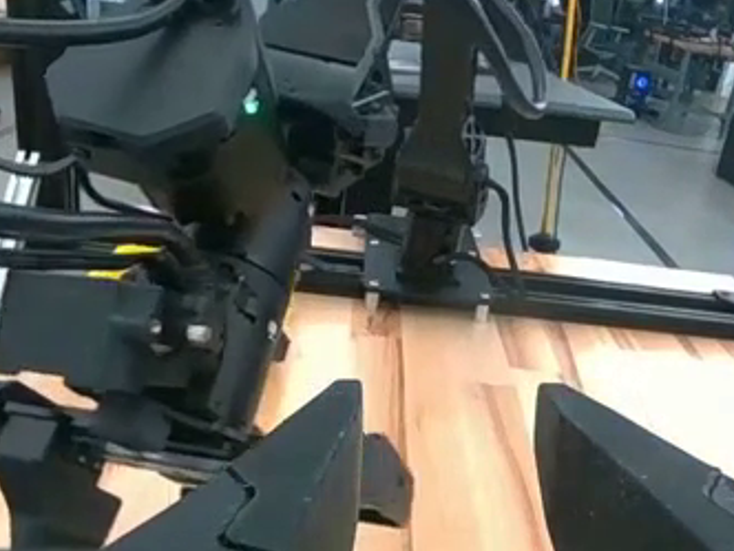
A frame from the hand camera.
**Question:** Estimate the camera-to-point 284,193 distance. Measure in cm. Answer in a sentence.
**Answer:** Measured from the camera, point 284,193 is 28.8 cm away.

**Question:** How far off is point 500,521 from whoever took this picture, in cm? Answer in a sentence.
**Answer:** The camera sees point 500,521 at a depth of 43.7 cm.

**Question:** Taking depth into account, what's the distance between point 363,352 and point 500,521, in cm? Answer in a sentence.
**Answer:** As the crow flies, point 363,352 to point 500,521 is 20.8 cm.

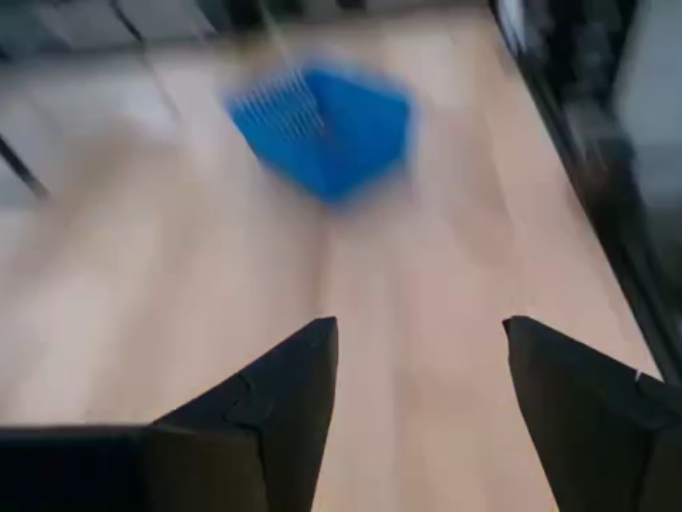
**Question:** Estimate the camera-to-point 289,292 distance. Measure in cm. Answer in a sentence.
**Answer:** Measured from the camera, point 289,292 is 31.6 cm away.

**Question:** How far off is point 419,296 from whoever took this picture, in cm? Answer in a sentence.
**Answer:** The camera sees point 419,296 at a depth of 29.5 cm.

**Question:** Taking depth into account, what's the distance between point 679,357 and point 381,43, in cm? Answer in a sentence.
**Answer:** As the crow flies, point 679,357 to point 381,43 is 46.6 cm.

